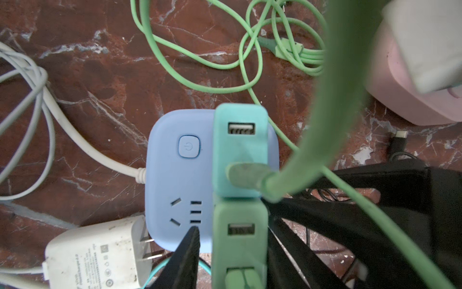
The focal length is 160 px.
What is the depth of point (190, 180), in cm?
11.7
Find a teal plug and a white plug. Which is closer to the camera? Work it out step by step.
Teal plug: at (239, 121), depth ≈ 7.4 cm
White plug: at (98, 256), depth ≈ 11.6 cm
Depths: 7.4 < 11.6
Closer: teal plug
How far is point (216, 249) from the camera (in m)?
0.073
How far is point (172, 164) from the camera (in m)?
0.117
